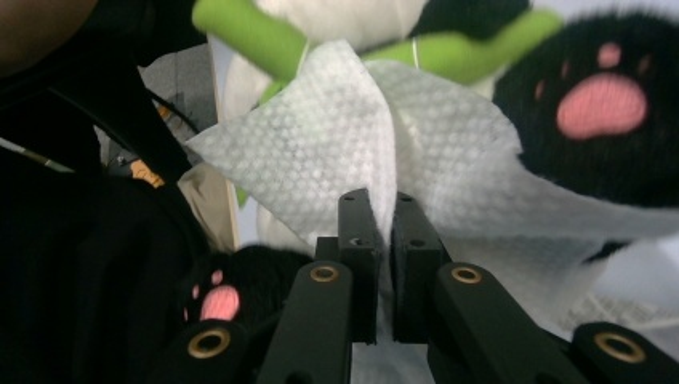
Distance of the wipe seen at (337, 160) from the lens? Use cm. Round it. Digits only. 13
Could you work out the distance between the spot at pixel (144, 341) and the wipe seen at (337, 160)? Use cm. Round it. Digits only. 25
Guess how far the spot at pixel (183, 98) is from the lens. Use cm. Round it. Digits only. 146
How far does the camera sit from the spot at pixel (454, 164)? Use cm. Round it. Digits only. 11
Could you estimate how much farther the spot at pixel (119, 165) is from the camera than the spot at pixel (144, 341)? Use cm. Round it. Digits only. 104
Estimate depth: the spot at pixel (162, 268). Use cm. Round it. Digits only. 31
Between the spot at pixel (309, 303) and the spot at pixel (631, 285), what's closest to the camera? spot at pixel (309, 303)
